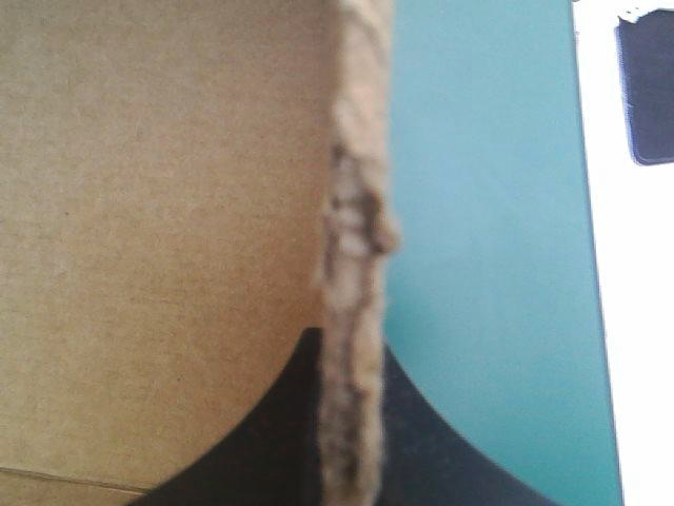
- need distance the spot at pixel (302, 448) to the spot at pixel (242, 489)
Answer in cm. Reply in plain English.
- ~1.3 centimeters
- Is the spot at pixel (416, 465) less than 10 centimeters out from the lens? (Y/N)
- Y.
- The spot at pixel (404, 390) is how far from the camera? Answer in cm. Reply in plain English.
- Maybe 9.0 centimeters.
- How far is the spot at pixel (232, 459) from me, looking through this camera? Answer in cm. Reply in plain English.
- About 6.9 centimeters.
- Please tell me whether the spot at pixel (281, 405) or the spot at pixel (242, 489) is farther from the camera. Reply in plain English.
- The spot at pixel (281, 405) is the more distant one.
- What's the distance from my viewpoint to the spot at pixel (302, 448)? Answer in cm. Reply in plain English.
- Maybe 7.2 centimeters.
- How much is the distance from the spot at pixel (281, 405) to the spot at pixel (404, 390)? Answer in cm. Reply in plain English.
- Roughly 2.1 centimeters in a straight line.
